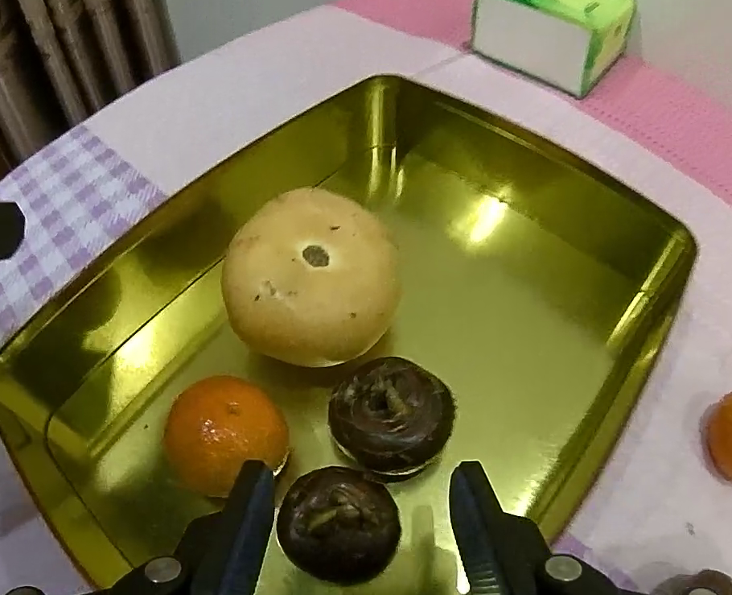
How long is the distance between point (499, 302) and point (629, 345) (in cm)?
6.2

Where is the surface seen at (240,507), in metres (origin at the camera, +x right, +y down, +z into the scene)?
(-0.026, 0.042, 0.092)

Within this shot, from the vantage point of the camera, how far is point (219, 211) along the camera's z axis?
8.09 inches

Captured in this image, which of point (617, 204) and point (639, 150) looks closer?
point (617, 204)

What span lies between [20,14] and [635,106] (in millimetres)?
1029

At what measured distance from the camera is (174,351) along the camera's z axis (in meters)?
0.197

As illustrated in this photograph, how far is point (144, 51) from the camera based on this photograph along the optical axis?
0.906m

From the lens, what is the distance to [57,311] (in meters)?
0.159

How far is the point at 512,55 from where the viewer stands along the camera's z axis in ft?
1.077

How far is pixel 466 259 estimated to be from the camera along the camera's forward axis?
22.4 centimetres

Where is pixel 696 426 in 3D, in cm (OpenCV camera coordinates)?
(14.2, 5.1, 17.3)

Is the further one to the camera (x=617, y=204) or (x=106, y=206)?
(x=106, y=206)

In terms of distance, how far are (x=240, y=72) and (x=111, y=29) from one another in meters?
0.750

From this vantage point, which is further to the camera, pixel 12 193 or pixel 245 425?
pixel 12 193

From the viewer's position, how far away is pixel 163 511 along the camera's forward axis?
158 millimetres

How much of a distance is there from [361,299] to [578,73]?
0.263 meters

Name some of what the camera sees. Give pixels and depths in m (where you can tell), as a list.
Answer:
- large pale yellow round fruit (311,277): 0.162 m
- gold rectangular metal tin (644,316)
- small round mandarin (226,434): 0.143 m
- matching dark brown round fruit (389,417): 0.152 m

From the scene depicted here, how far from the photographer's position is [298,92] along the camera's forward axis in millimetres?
313
